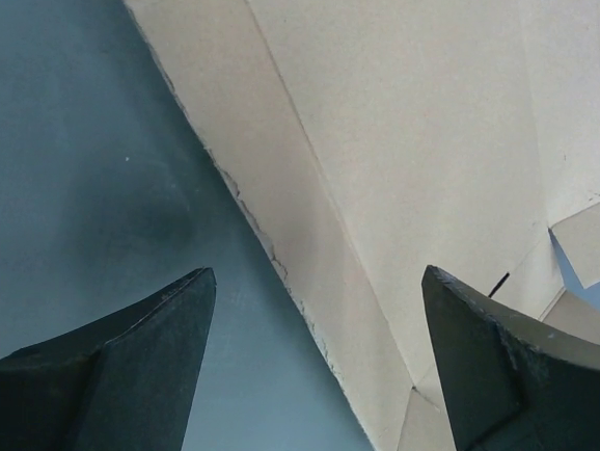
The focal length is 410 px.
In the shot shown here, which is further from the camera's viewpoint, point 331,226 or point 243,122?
point 331,226

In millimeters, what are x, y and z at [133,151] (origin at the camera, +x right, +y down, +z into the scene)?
(-59, -26, 146)

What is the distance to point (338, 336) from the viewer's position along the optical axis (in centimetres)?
21.5

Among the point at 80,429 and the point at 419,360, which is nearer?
the point at 80,429

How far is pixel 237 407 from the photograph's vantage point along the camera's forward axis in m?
0.191

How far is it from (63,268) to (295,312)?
104 millimetres

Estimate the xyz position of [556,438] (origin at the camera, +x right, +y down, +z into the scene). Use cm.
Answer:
(4.3, 3.5, 6.5)

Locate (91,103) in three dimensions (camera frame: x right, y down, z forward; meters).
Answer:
(-0.069, -0.040, 0.136)

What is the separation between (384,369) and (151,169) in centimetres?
17.9

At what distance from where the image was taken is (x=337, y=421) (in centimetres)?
23.4

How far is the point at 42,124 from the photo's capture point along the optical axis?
0.129 meters

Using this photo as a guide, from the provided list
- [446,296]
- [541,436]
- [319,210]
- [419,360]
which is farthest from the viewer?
[419,360]

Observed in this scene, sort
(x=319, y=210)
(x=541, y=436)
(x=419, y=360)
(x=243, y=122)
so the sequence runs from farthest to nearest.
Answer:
1. (x=419, y=360)
2. (x=319, y=210)
3. (x=243, y=122)
4. (x=541, y=436)

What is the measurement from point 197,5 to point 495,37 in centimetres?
20.1

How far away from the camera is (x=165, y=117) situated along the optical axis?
0.491ft

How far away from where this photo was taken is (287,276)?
19.0 centimetres

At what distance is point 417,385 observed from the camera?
0.893 ft

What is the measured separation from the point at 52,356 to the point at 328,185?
5.76 inches

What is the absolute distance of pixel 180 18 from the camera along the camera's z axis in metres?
0.145

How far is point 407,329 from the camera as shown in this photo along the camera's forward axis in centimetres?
25.6

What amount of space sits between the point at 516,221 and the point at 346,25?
0.705 ft

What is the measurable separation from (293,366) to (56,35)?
0.169 metres

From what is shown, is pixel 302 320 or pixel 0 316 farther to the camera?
pixel 302 320
